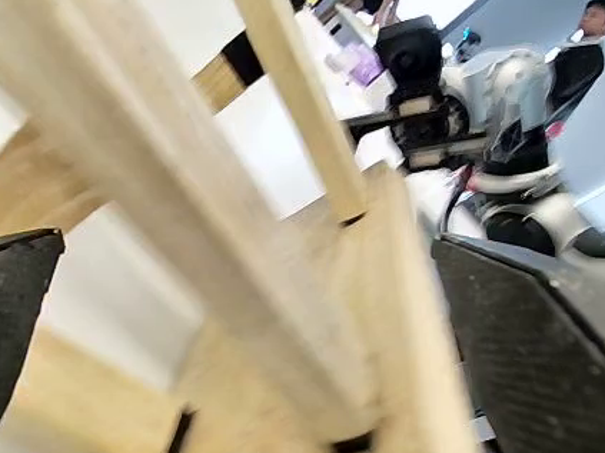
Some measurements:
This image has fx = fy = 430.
Q: how far the spot at pixel <17, 179> from the spot at pixel <567, 306>
A. 0.14 m
B. 0.19 m
C. 0.27 m
A: A
Q: Give the depth of the spot at pixel <17, 179> relative to the camera.
A. 0.12 m
B. 0.08 m
C. 0.20 m
D. 0.05 m
A: A
Q: Determine the distance from the spot at pixel <180, 375> to the spot at pixel <532, 319>.
A. 0.37 m
B. 0.21 m
C. 0.67 m
A: B
Q: Which is the more distant of the spot at pixel <308, 73> and the spot at pixel <567, 306>?
A. the spot at pixel <308, 73>
B. the spot at pixel <567, 306>
A: A
Q: Depth to the spot at pixel <180, 375>, please.
A. 0.11 m
B. 0.23 m
A: B
Q: What's the camera's distance to the spot at pixel <429, 102>?
A. 0.78 m
B. 0.34 m
C. 0.23 m
D. 0.52 m
A: B
Q: How far apart are the spot at pixel <66, 203> and the spot at pixel <429, 102> in real space, point to point?
A. 0.29 m
B. 0.62 m
C. 0.14 m
A: A
Q: camera distance: the spot at pixel <532, 319> less than the spot at pixel <66, 203>?
A. Yes
B. No
A: A
